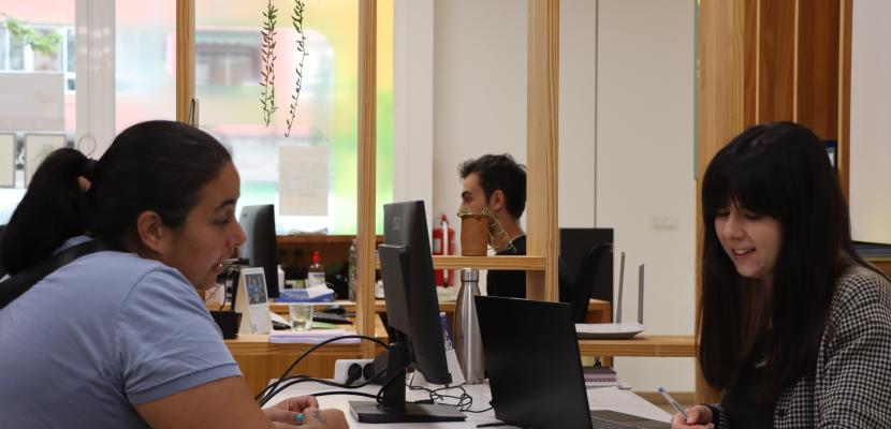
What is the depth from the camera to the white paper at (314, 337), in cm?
330.1
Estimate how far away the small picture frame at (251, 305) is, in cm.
363.9
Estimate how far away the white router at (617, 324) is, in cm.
327.7
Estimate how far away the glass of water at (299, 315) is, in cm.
354.3
